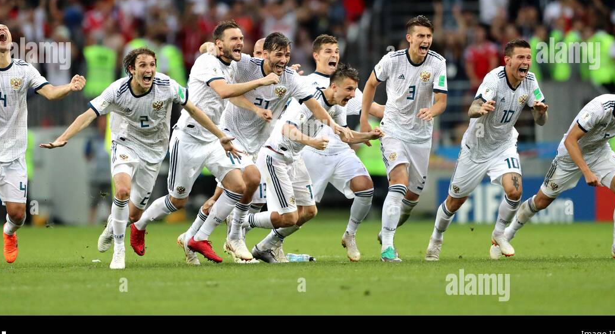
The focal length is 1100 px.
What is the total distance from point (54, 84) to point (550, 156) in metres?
10.1

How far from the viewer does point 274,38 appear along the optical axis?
38.4 feet

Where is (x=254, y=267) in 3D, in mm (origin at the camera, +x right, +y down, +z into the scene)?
(-550, 1047, 11396)

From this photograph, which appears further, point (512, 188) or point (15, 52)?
point (15, 52)

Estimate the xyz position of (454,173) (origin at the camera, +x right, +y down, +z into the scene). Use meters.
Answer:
(1.74, 0.08, 12.94)

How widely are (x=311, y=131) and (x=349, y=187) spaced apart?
0.99 meters

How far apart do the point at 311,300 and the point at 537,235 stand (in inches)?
357

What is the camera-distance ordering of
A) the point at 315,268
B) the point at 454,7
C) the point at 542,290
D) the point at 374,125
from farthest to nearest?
1. the point at 454,7
2. the point at 374,125
3. the point at 315,268
4. the point at 542,290

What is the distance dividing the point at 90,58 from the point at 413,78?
11.0 metres

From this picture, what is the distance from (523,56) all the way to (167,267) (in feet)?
15.0

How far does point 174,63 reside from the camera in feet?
72.0

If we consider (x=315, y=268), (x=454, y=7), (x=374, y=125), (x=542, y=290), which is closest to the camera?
(x=542, y=290)

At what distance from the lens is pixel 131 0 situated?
79.6ft

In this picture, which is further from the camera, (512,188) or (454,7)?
(454,7)

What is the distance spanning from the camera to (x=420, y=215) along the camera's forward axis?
70.8 feet

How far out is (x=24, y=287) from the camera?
9.57 metres

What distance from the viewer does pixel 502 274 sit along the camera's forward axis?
410 inches

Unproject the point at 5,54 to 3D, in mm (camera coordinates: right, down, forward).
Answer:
(-3257, -1206, 11781)

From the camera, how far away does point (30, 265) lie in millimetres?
12010

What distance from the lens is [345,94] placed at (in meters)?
12.1

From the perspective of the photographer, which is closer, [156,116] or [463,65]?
[156,116]

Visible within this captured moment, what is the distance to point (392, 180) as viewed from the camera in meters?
12.5
